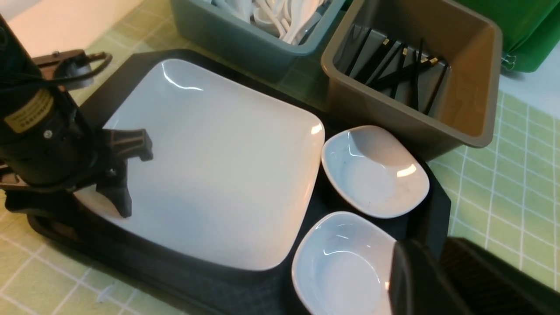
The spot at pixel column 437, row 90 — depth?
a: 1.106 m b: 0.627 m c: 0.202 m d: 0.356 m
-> b: 0.627 m
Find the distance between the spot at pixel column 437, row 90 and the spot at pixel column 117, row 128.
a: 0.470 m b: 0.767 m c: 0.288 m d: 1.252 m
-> a: 0.470 m
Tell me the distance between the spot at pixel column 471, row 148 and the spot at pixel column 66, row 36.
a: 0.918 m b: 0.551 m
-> b: 0.551 m
